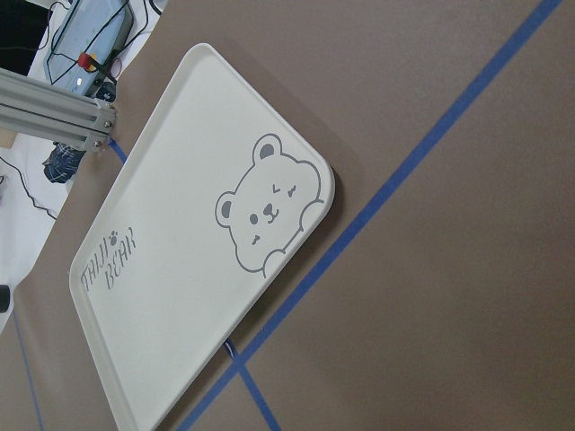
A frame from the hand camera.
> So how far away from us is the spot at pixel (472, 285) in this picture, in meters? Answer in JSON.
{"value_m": 0.262}
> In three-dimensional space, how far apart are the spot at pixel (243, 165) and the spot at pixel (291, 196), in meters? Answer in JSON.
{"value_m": 0.069}
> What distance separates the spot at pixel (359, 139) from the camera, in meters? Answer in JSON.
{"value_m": 0.328}
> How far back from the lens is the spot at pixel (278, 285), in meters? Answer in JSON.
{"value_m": 0.352}
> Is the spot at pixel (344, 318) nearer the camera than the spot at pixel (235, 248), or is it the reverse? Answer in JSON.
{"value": "spot at pixel (344, 318)"}
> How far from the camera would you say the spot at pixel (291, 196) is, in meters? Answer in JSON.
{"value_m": 0.357}
